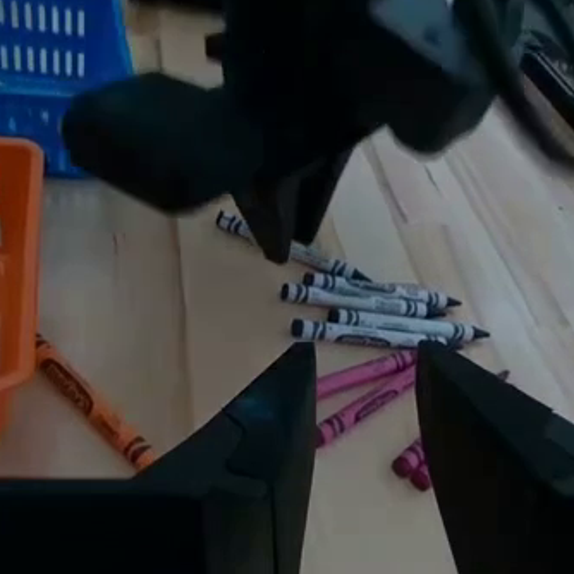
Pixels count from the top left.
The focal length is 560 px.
**Relative to the gripper, is the magenta crayon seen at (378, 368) on the right or the left in this photo?**
Right

**In the image, which vertical direction moves the gripper toward the magenta crayon?**
Down

**Does pushing the gripper 9 centimetres ahead make its fingertips overshoot the magenta crayon? Return a boolean.**
False

